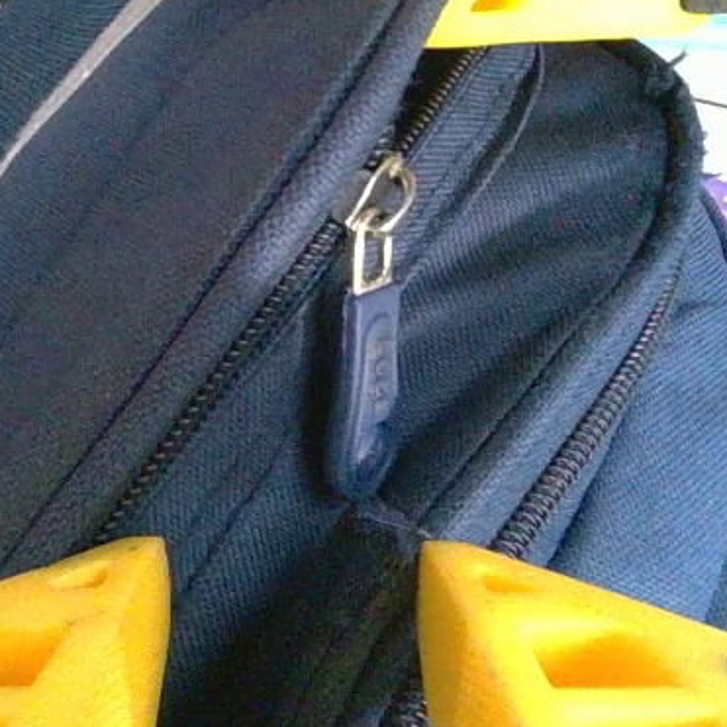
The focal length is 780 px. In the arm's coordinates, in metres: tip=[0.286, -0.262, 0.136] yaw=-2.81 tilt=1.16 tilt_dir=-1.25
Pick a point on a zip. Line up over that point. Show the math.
Zip: at (406, 704)
Spot straight below the gripper: (288, 591)
Offset right in the image ~ 0.013 m
Offset up in the image ~ -0.013 m
Image right, in the arm's axes = (cos(yaw), sin(yaw)) = (cos(-2.81), sin(-2.81)) = (-0.946, -0.326)
Image up, in the arm's axes = (-sin(yaw), cos(yaw)) = (0.326, -0.946)
Move = offset right * image right + offset up * image up = 0.013 * (-0.946, -0.326) + (-0.013) * (0.326, -0.946) = (-0.017, 0.008) m
Target = tip + move = (0.286, -0.262) + (-0.017, 0.008) = (0.269, -0.254) m
Distance to move = sqrt((-0.017)**2 + 0.008**2) = 0.019 m
Lined up already (within 0.02 m)? 0.019 < 0.02, so yes
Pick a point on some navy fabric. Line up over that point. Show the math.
Navy fabric: at (224, 83)
Spot straight below the gripper: (288, 591)
Offset right in the image ~ -0.010 m
Offset up in the image ~ 0.055 m
Image right, in the arm's axes = (cos(yaw), sin(yaw)) = (cos(-2.81), sin(-2.81)) = (-0.946, -0.326)
Image up, in the arm's axes = (-sin(yaw), cos(yaw)) = (0.326, -0.946)
Move = offset right * image right + offset up * image up = -0.010 * (-0.946, -0.326) + 0.055 * (0.326, -0.946) = (0.027, -0.049) m
Target = tip + move = (0.286, -0.262) + (0.027, -0.049) = (0.313, -0.311) m
Distance to move = sqrt(0.027**2 + (-0.049)**2) = 0.056 m
Lined up already (within 0.02 m)? 0.056 >= 0.02, so no
